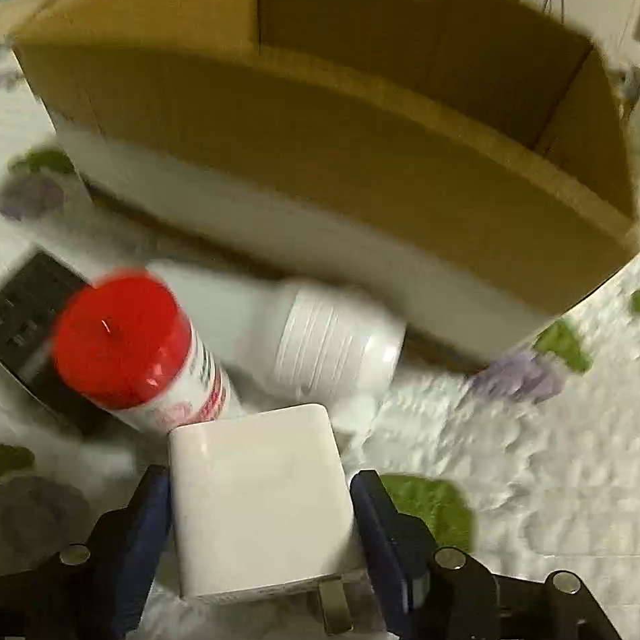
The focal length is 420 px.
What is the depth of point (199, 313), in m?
0.142
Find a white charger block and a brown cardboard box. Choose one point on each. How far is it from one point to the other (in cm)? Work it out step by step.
White charger block: at (261, 494), depth ≈ 10.3 cm
Brown cardboard box: at (347, 112), depth ≈ 8.4 cm
Offset across the image ≈ 9.5 cm
Depth offset = 10.3 - 8.4 = 1.9 cm
Total distance = √(offset across the image² + depth offset²) = √(9.5² + 1.9²) = 9.7 cm
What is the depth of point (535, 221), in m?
0.081
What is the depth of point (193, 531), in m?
0.098
